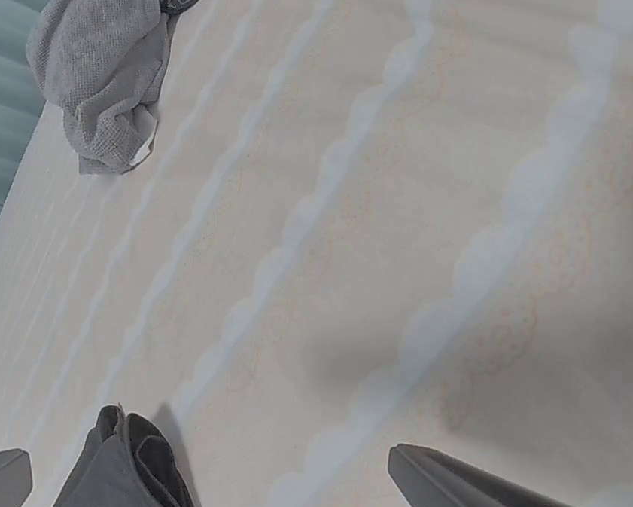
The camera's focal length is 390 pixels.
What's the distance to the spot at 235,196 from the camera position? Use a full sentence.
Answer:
Measured from the camera, the spot at 235,196 is 21 centimeters away.
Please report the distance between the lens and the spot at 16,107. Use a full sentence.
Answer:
The camera is separated from the spot at 16,107 by 112 centimeters.
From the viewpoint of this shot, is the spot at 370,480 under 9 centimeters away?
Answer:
No
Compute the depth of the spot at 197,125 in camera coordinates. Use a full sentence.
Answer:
The picture puts the spot at 197,125 at a depth of 26 centimeters.
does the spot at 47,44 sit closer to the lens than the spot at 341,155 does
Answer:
No
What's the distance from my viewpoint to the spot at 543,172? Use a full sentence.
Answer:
Measured from the camera, the spot at 543,172 is 12 centimeters away.
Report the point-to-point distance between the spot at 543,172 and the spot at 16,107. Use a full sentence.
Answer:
The spot at 16,107 lies at a distance from the spot at 543,172 of about 162 centimeters.
